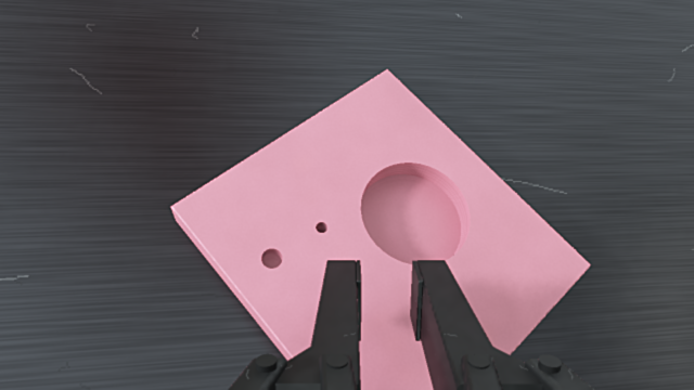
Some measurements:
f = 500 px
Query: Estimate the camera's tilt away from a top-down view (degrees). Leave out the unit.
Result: 28
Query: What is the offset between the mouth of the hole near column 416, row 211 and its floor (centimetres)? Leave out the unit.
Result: 1.1
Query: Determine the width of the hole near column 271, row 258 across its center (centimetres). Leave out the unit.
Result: 0.8
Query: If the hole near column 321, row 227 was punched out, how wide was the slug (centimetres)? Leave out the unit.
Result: 0.5
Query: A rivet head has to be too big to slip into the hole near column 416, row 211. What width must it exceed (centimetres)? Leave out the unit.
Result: 4.6
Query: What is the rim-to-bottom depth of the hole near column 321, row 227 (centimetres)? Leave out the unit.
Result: 0.8
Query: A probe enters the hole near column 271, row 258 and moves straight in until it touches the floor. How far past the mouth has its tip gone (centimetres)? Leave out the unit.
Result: 0.5
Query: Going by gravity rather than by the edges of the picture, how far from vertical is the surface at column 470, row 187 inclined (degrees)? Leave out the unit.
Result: 90
